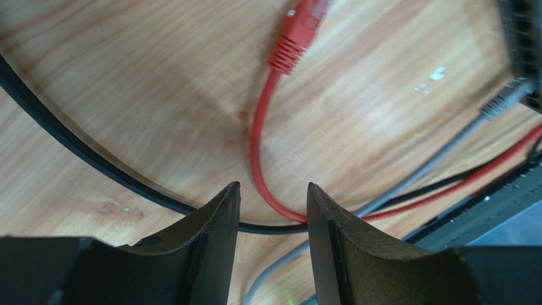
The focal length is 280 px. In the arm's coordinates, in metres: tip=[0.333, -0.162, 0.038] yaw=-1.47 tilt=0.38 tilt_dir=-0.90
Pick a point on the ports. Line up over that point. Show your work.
Ports: pixel (524, 38)
Spot straight below the gripper: (261, 164)
Offset right in the image: about 0.162 m
Offset up in the image: about 0.062 m
Image right, in the arm's axes = (cos(yaw), sin(yaw)) = (cos(-1.47), sin(-1.47)) = (0.101, -0.995)
Image up, in the arm's axes = (-sin(yaw), cos(yaw)) = (0.995, 0.101)
Move = offset right * image right + offset up * image up = 0.162 * (0.101, -0.995) + 0.062 * (0.995, 0.101) = (0.078, -0.155) m
Target = tip + move = (0.333, -0.162) + (0.078, -0.155) = (0.411, -0.317) m
Distance to move = sqrt(0.078^2 + (-0.155)^2) = 0.174 m
Lined up to begin with (within 0.02 m)? 0.174 >= 0.02, so no
